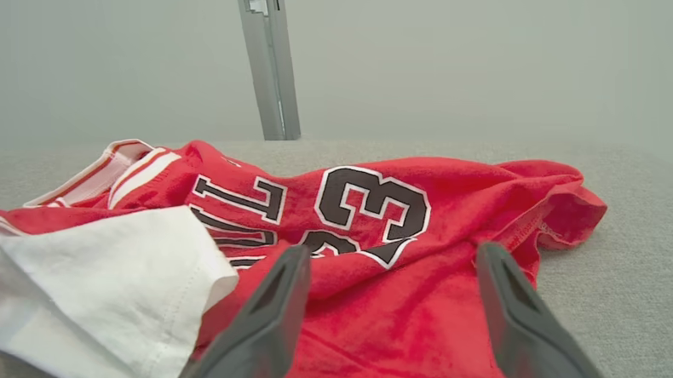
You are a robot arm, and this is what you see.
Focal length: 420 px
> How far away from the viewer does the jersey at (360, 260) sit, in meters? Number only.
0.232
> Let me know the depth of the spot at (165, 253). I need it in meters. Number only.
0.205
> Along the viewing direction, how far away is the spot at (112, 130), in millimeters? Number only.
871
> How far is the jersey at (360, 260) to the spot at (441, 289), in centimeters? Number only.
5.4
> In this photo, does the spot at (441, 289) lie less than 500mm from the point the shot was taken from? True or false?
true
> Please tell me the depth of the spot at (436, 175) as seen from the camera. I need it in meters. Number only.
0.286
